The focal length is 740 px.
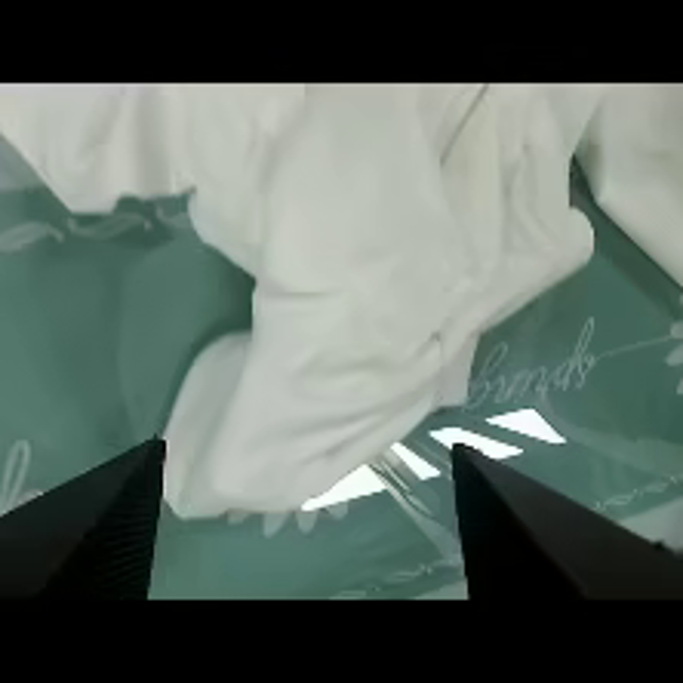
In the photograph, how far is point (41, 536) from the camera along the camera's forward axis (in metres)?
0.083

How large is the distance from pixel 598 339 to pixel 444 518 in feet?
0.453

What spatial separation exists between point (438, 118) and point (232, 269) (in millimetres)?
119

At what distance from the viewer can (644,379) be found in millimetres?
469

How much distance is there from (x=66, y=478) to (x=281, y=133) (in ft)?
0.565

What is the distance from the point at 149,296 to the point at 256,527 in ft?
0.426

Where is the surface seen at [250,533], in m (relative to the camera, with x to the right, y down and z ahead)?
(-0.045, 0.095, 0.360)

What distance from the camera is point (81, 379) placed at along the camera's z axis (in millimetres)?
300

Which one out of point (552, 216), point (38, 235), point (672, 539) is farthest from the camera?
point (672, 539)

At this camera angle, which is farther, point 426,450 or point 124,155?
point 426,450

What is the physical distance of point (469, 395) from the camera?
403 mm

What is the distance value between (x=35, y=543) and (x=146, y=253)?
23.0cm

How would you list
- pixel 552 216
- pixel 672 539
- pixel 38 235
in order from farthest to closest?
pixel 672 539
pixel 552 216
pixel 38 235

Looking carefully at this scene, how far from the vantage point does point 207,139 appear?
11.79 inches

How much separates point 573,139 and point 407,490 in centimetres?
20.5

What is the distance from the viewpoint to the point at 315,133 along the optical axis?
1.033ft

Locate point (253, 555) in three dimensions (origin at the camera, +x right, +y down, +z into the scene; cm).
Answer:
(-4.4, 10.6, 36.5)

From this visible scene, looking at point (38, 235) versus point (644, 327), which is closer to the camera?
point (38, 235)

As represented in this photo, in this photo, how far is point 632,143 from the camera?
0.411 m

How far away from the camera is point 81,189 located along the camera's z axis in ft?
0.919

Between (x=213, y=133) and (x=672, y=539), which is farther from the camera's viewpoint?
(x=672, y=539)

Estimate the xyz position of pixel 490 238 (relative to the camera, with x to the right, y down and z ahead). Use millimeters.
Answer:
(73, -51, 368)

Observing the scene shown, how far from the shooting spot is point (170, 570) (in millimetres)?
347
